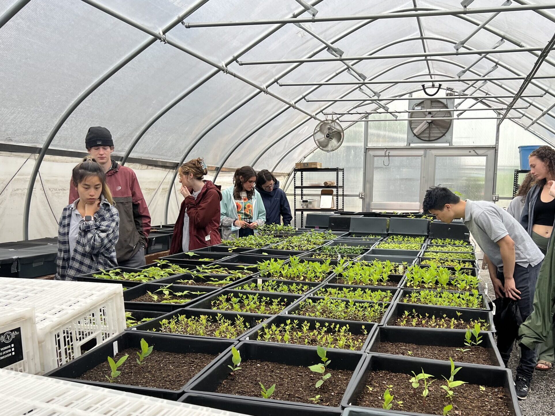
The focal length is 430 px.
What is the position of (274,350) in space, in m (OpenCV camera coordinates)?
(-0.01, 0.54, 1.65)

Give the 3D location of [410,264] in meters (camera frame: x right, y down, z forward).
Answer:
(1.09, 0.46, 3.45)

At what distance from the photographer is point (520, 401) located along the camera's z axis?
8.98 ft

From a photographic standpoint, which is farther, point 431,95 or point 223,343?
point 431,95

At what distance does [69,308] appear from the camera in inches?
55.0

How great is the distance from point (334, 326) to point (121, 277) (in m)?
1.51

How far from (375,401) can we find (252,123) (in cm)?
731

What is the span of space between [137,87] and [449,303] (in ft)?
14.6

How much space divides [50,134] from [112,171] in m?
2.23

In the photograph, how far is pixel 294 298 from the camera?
245cm

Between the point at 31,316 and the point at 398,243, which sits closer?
the point at 31,316

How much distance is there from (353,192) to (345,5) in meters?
6.49

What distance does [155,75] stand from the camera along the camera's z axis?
210 inches

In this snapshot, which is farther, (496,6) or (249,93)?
(249,93)

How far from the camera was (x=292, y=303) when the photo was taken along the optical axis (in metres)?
2.43

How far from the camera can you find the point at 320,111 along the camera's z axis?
30.4 feet

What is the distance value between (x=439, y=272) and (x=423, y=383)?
58.1 inches

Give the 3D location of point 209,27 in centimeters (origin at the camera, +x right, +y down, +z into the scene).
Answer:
(-77, -207, 500)

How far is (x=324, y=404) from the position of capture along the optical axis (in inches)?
52.1

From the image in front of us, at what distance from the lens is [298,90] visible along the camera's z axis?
809cm

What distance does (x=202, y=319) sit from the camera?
6.67 feet

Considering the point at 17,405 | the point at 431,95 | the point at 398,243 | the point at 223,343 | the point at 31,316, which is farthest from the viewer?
the point at 431,95

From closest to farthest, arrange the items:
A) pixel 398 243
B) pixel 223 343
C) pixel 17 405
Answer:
pixel 17 405 < pixel 223 343 < pixel 398 243
